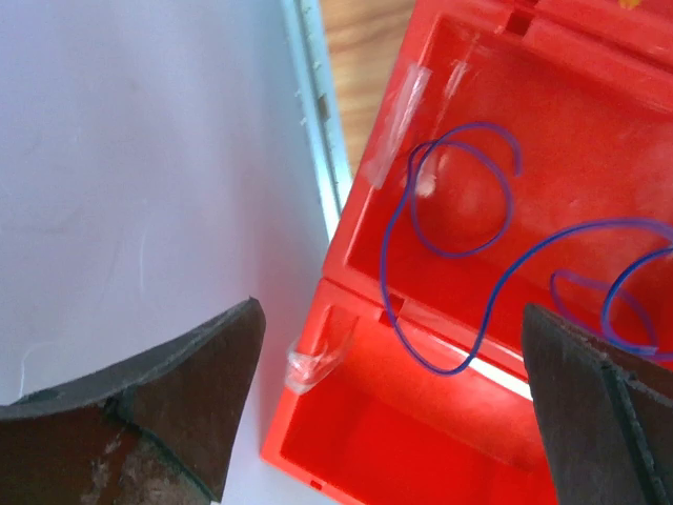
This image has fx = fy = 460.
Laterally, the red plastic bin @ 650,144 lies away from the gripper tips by 120 millimeters right.
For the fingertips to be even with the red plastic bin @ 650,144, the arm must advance 93 millimeters.
